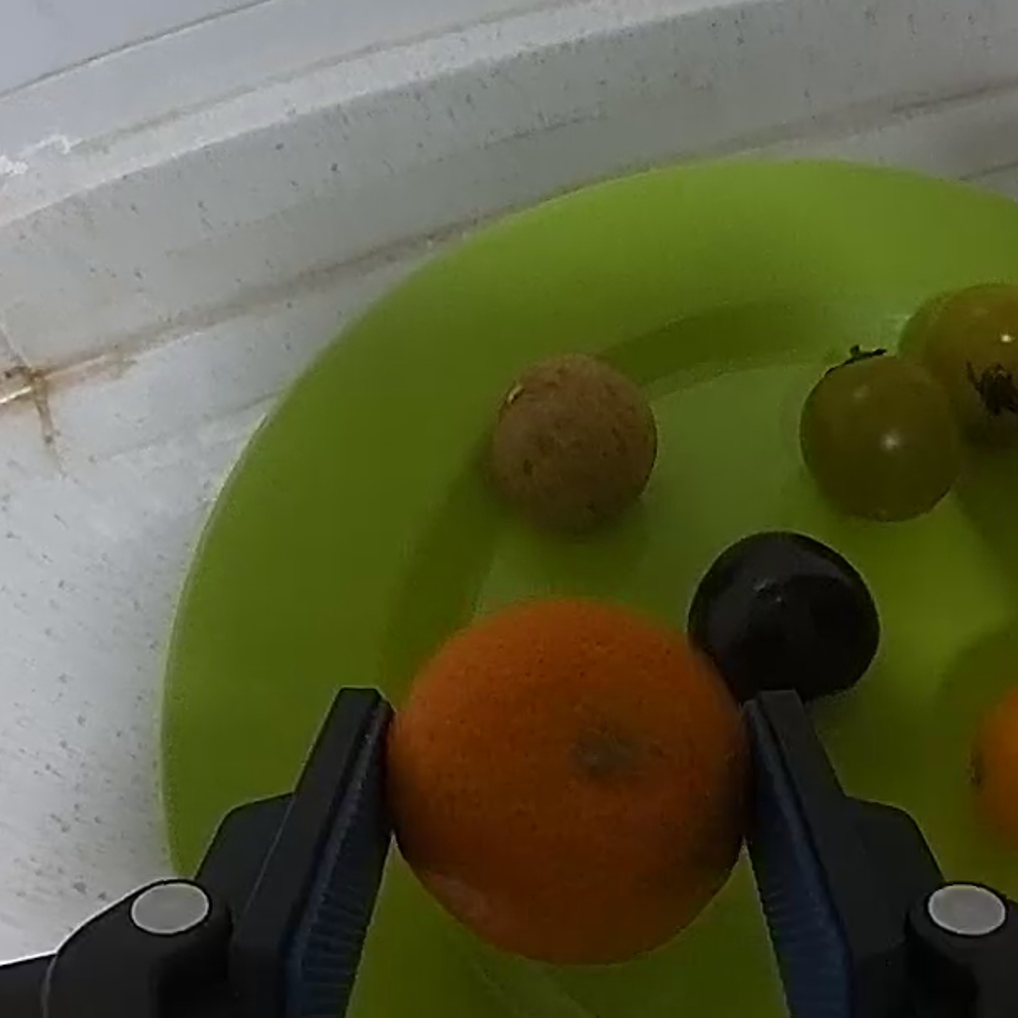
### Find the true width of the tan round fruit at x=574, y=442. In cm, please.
Approx. 2.7 cm.

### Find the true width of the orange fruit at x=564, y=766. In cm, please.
Approx. 3.7 cm.

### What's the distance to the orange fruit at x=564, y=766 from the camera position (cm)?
Approx. 9.6 cm.

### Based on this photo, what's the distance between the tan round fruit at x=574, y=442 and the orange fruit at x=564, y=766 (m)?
Approx. 0.071 m.

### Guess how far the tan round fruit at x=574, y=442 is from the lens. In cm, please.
Approx. 16.0 cm.

